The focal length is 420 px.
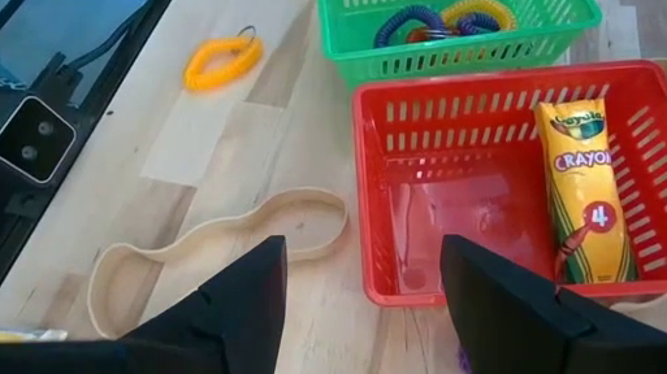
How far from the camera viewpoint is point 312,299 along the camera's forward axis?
0.744ft

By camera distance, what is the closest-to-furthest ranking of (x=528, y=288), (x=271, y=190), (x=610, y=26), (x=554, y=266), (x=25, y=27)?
(x=528, y=288), (x=554, y=266), (x=271, y=190), (x=610, y=26), (x=25, y=27)

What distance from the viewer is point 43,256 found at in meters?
0.254

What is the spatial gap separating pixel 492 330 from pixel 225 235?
7.56 inches

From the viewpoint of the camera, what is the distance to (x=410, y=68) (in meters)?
0.244

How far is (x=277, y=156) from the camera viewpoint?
0.270 meters

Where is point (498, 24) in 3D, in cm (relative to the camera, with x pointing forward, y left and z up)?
(27.0, -10.7, 10.6)

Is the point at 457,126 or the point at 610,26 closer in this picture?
the point at 457,126

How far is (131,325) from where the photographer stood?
23.0 centimetres

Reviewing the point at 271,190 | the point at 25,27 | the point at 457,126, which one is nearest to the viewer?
the point at 457,126

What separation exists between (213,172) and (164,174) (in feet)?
0.109

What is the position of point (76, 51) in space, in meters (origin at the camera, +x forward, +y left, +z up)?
(1.590, 0.989, 0.522)

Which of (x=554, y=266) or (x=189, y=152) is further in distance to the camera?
(x=189, y=152)

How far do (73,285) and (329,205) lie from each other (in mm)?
156

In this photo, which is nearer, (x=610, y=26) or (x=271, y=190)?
(x=271, y=190)

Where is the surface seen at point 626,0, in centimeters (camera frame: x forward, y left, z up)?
(30.1, -21.3, 13.6)

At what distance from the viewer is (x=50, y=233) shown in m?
0.261

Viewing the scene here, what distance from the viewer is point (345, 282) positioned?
0.751 feet

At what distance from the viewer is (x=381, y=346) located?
0.697 feet

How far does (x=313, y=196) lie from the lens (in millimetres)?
251

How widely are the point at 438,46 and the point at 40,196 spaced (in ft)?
0.862

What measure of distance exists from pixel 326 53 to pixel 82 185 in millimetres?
182

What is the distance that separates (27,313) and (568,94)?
12.64 inches
